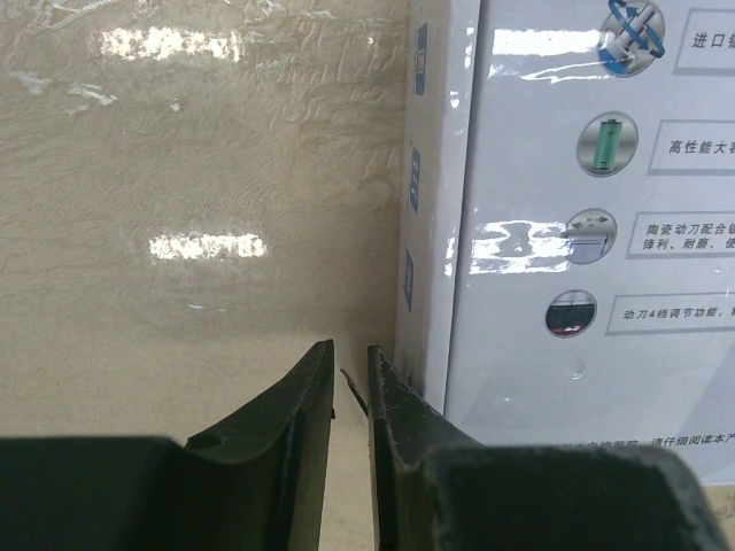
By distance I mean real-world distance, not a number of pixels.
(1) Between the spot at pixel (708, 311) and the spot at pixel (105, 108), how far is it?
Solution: 18.0 cm
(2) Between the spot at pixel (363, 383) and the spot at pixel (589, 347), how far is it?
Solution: 9.7 cm
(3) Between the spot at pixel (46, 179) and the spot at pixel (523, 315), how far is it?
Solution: 15.1 cm
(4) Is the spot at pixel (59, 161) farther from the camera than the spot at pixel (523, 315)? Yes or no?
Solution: Yes
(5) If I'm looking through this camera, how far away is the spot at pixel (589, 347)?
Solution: 11.4 cm
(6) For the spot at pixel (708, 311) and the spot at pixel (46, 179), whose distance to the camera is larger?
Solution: The spot at pixel (46, 179)
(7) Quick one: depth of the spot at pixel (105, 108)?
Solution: 13.6 cm
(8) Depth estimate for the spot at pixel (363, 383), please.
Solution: 18.6 cm
